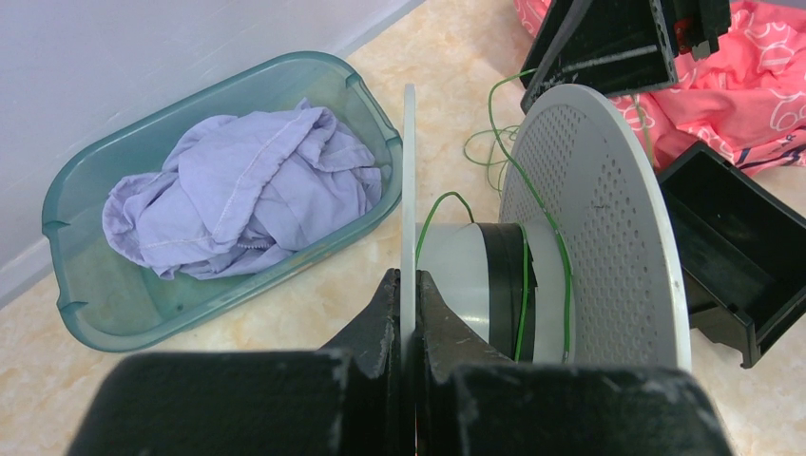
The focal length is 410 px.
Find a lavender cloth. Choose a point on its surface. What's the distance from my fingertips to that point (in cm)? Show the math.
Where the fingertips would meet: at (409, 281), depth ≈ 14.9 cm
Lavender cloth: at (267, 180), depth ≈ 41.7 cm
Ahead = object depth - fingertip depth = 41.7 - 14.9 = 26.8 cm
Right of the fingertips ≈ -14.4 cm
Down from the fingertips ≈ -6.8 cm
Distance = √(ahead² + right² + down²) = √(26.8² + (-14.4)² + (-6.8)²) = 31.2 cm
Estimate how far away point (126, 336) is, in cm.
36.9
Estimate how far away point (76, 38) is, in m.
0.386
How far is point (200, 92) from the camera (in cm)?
47.0
